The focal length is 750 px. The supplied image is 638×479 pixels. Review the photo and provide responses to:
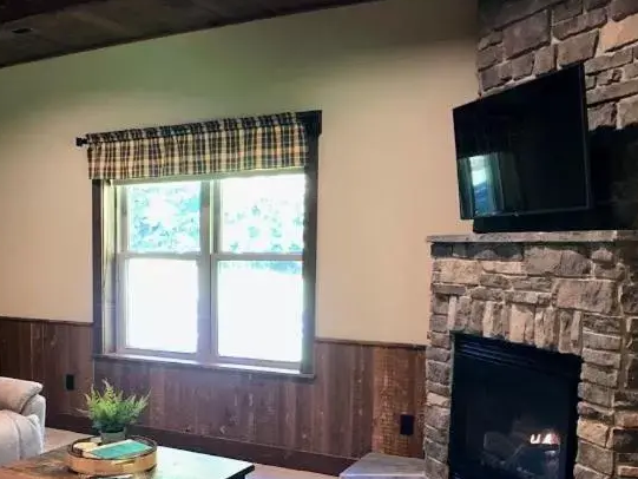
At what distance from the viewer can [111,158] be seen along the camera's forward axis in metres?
5.24

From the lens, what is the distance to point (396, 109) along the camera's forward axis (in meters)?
4.55

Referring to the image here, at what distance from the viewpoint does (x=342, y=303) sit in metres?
4.64

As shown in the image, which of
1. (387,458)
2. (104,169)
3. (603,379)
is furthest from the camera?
(104,169)

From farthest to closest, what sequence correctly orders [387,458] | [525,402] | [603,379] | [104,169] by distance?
[104,169] > [387,458] > [525,402] > [603,379]

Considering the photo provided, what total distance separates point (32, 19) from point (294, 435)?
3.08 metres

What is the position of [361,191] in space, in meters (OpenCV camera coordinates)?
(0.24, -0.27, 4.61)

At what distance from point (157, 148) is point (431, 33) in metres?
1.85

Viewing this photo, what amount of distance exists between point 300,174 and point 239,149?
411 millimetres

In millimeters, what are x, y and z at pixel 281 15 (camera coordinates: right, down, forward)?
(-251, -1348, 4813)

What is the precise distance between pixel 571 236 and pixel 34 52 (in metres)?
4.04

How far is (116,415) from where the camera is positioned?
3.12 metres

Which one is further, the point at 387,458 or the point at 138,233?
the point at 138,233

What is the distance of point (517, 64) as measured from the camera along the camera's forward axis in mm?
3934

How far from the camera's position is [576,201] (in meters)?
3.24

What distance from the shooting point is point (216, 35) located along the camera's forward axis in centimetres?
500

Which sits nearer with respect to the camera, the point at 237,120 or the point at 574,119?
the point at 574,119

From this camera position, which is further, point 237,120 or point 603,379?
point 237,120

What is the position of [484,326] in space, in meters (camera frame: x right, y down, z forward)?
(0.76, 0.42, 3.70)

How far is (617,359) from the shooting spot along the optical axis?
9.74 feet

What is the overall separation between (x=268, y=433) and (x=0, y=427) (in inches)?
68.8

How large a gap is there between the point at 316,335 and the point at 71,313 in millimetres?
2006

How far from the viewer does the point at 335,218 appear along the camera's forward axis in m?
4.66
